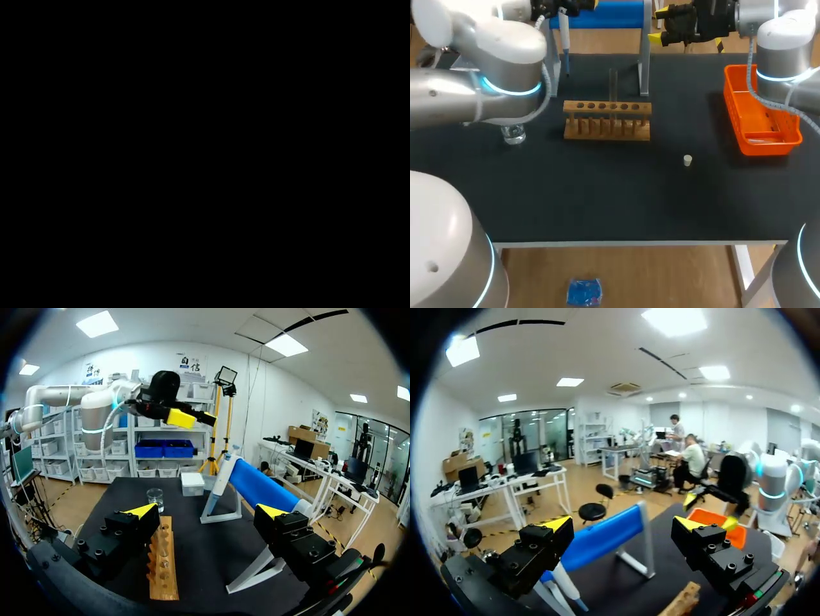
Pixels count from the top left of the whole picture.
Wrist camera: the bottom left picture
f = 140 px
Q: Depth check: is the rack @ [163, 561] in front of the white box @ [192, 483] from the camera's point of view?
[A] Yes [B] No
A: [A] Yes
Q: From the camera's point of view, is the spot at [156, 474] or the stand @ [263, 488] farther away?
[A] the spot at [156, 474] [B] the stand @ [263, 488]
A: [A] the spot at [156, 474]
Q: Any idea how far the rack @ [163, 561] is from the white box @ [192, 483]?
[A] 0.42 metres [B] 0.20 metres [C] 1.86 metres [D] 0.89 metres
A: [A] 0.42 metres
Q: Camera distance of the spot at [283, 392]?
[A] 2.60 metres [B] 4.38 metres [C] 1.54 metres
A: [A] 2.60 metres
